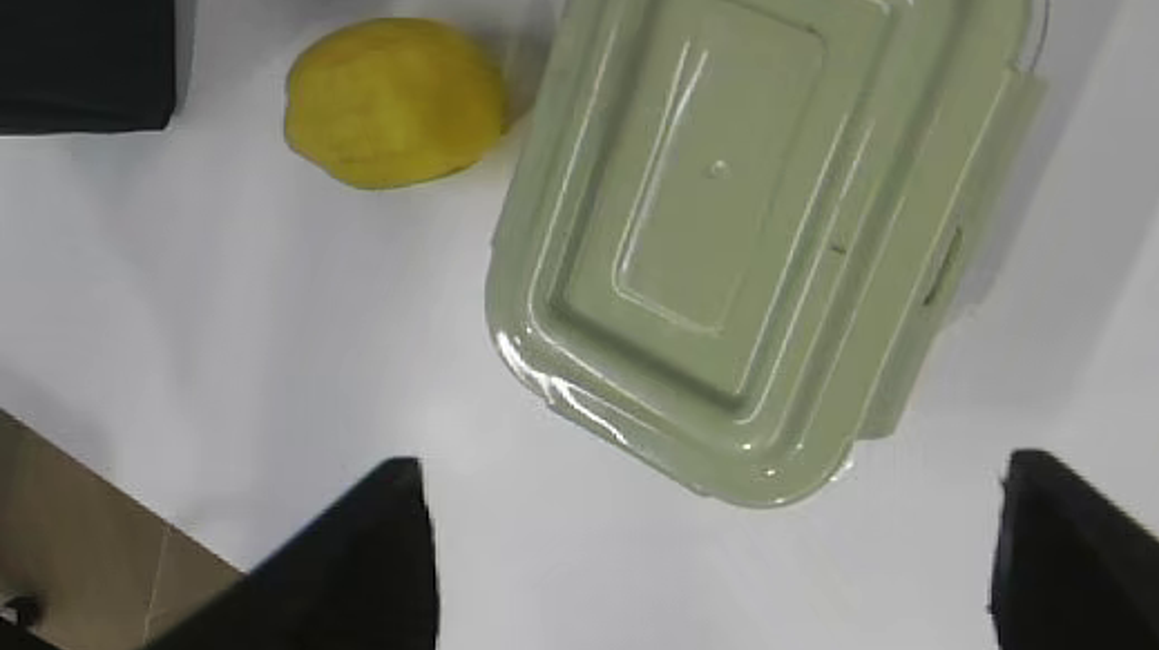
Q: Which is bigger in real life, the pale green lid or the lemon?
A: The pale green lid
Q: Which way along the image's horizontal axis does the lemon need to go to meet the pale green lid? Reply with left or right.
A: Right
